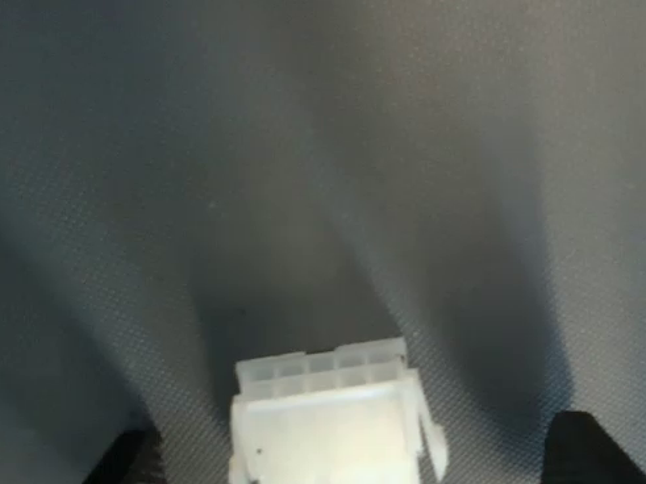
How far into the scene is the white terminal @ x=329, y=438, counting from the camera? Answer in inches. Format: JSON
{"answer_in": 4.4}
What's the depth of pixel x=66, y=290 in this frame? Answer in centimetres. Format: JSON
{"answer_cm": 11.0}
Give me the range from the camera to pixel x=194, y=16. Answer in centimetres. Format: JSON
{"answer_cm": 9.5}
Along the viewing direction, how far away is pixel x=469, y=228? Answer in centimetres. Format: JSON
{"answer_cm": 11.0}
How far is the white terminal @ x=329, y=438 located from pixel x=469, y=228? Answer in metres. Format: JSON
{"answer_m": 0.035}
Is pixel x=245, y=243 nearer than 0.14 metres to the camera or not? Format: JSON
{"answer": true}
